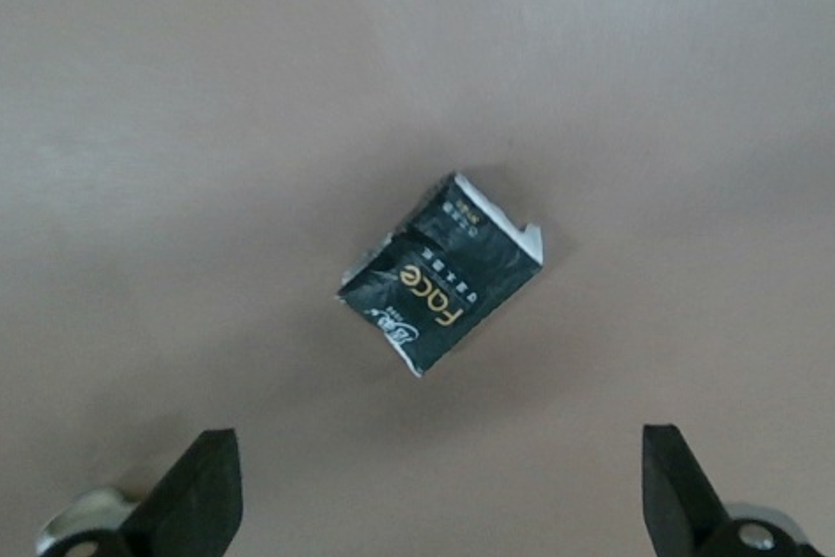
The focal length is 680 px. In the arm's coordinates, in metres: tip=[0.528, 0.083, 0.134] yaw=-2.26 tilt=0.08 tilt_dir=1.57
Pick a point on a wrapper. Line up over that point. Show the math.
Wrapper: at (439, 272)
Where the gripper would land: (475, 287)
Error right in the image: about -0.015 m
Error up in the image: about 0.007 m
Image right, in the arm's axes = (cos(yaw), sin(yaw)) = (cos(-2.26), sin(-2.26)) = (-0.636, -0.772)
Image up, in the arm's axes = (-sin(yaw), cos(yaw)) = (0.772, -0.636)
Move = error right * image right + error up * image up = -0.015 * (-0.636, -0.772) + 0.007 * (0.772, -0.636) = (0.015, 0.007) m
Goal = tip + move = (0.528, 0.083) + (0.015, 0.007) = (0.543, 0.090) m
Length of the move = sqrt(0.015^2 + 0.007^2) = 0.017 m
Lined up to begin with (within 0.02 m)? 0.017 < 0.02, so yes
